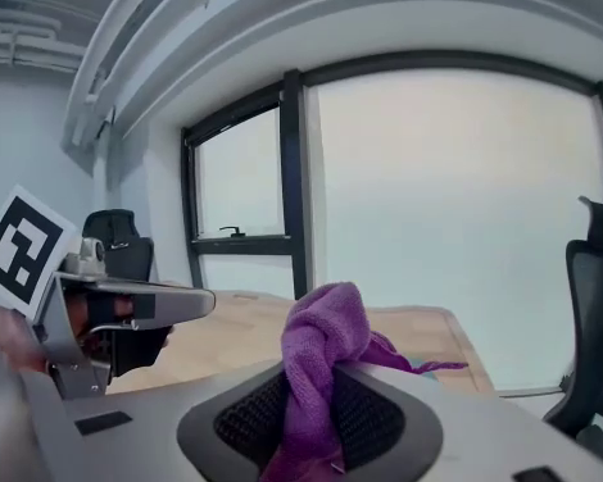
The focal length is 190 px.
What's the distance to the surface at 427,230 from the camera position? 70.5 cm
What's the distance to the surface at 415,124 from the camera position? 67.0 cm
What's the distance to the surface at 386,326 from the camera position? 37.4 cm
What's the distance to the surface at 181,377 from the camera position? 26.8 cm
